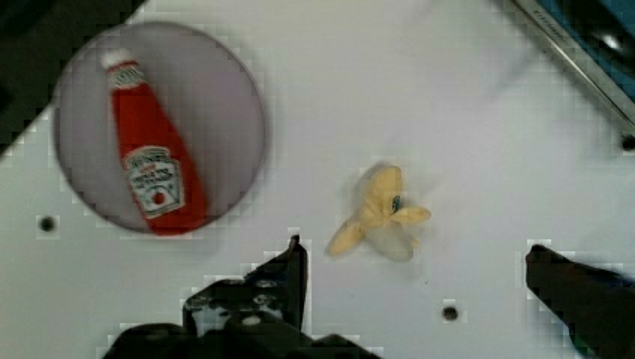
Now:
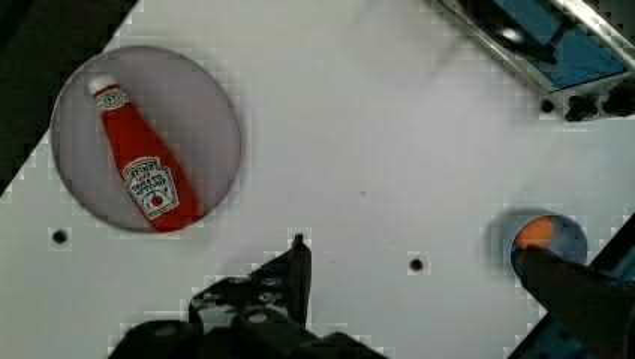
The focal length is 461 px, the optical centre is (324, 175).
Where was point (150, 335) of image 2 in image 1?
on the gripper
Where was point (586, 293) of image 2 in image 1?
on the gripper
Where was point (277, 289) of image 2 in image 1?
on the gripper
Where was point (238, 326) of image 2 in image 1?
on the gripper
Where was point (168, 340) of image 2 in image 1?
on the gripper
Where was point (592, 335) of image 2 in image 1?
on the gripper
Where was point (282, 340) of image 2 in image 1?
on the gripper
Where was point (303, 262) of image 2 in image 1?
on the gripper
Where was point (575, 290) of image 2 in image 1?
on the gripper
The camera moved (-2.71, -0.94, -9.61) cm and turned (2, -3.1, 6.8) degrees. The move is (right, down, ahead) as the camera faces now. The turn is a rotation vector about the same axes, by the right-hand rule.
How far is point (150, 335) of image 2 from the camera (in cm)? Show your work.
In image 1: it moves with the camera, so can't triangulate
Estimated depth ~ 9.4 cm
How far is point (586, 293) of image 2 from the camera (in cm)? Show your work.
In image 1: it moves with the camera, so can't triangulate
Estimated depth ~ 13.3 cm
